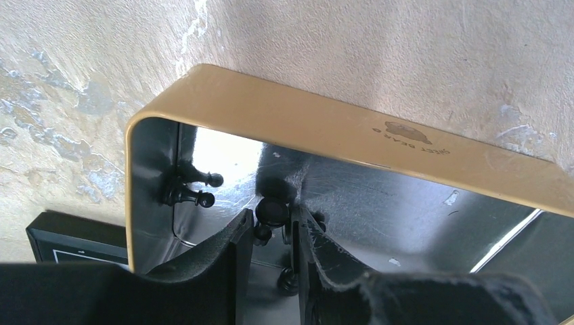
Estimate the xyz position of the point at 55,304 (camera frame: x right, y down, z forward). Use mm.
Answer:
(-25, 15, 30)

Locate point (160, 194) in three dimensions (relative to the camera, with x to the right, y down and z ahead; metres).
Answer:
(-0.062, 0.014, 0.137)

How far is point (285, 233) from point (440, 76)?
4.03 inches

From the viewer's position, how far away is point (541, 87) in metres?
0.121

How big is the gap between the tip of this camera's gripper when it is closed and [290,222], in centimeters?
0.8

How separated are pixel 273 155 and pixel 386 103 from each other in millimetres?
57

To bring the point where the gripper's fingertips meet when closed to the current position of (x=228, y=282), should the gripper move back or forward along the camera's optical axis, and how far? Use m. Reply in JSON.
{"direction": "back", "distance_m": 0.068}

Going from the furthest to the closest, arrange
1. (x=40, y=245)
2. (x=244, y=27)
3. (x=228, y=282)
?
(x=40, y=245) > (x=244, y=27) > (x=228, y=282)

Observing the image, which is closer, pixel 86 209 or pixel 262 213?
pixel 262 213

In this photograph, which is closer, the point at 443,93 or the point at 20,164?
the point at 443,93

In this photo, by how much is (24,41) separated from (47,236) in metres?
0.106

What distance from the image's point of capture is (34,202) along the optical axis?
0.173 m

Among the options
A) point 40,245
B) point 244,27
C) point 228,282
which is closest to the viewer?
point 228,282

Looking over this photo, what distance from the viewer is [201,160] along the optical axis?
0.147m

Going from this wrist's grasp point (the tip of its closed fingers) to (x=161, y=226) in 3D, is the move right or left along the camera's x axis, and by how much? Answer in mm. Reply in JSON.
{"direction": "left", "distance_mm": 60}

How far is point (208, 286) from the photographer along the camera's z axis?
0.061 m

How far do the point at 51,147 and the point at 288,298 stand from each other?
0.159m

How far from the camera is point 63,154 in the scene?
15.2 cm

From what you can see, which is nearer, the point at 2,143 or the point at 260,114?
the point at 260,114

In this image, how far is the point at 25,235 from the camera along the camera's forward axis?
0.189 meters

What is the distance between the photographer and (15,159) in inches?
6.12

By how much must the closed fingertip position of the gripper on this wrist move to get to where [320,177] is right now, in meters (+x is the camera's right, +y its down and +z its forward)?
(0.023, -0.019, 0.001)

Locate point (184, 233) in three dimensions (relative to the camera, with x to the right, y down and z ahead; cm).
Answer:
(-6.5, 4.2, 17.7)

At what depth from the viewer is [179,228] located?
17.5 centimetres

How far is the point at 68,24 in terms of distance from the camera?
4.60 inches

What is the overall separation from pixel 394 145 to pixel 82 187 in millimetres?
168
